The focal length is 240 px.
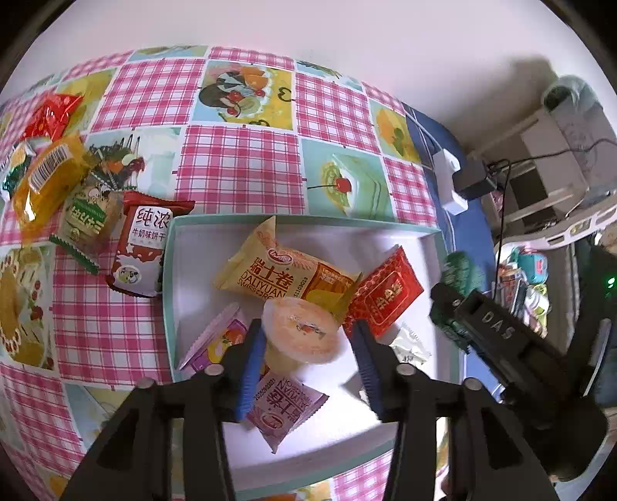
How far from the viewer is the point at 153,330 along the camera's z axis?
0.154 meters

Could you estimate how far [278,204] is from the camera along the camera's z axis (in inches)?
8.65

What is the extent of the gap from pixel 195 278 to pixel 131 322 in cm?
6.8

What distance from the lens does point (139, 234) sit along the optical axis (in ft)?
0.467

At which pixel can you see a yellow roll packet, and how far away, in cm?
(282, 274), 16.2 cm

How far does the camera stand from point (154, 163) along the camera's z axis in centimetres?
17.6

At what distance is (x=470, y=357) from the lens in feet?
0.975

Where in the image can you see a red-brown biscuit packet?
(141,243)

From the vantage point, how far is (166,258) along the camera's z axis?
0.143 m

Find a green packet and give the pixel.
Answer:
(87, 220)

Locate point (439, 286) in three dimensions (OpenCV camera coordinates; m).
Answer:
(0.111, 0.018, 0.177)

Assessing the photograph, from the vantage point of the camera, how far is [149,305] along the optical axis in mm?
157

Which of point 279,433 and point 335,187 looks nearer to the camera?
point 279,433

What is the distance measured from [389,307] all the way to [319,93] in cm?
29.6

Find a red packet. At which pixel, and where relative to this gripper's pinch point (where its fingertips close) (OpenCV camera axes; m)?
(384, 297), offset (0.077, -0.002, 0.097)

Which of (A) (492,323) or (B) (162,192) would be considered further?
(B) (162,192)

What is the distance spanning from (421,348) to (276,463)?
0.641ft

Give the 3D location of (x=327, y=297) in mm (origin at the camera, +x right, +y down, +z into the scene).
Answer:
(15, 24, 174)

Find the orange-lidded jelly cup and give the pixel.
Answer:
[300, 334]

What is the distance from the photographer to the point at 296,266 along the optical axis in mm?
165

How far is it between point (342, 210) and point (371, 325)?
123 mm

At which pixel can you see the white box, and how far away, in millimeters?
(293, 221), 201 millimeters

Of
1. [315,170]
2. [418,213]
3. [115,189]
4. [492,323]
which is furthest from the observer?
[418,213]
